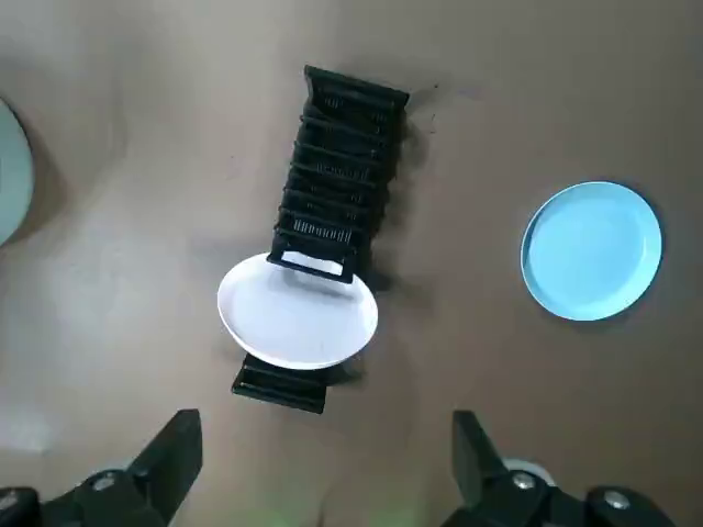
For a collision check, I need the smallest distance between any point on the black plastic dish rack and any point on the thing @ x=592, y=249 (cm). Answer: 18.8
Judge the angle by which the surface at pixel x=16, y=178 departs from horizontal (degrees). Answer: 89
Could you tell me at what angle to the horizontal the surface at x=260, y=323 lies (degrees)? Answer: 74
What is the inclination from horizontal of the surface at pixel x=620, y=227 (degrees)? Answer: 1
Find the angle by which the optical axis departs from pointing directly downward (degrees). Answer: 10
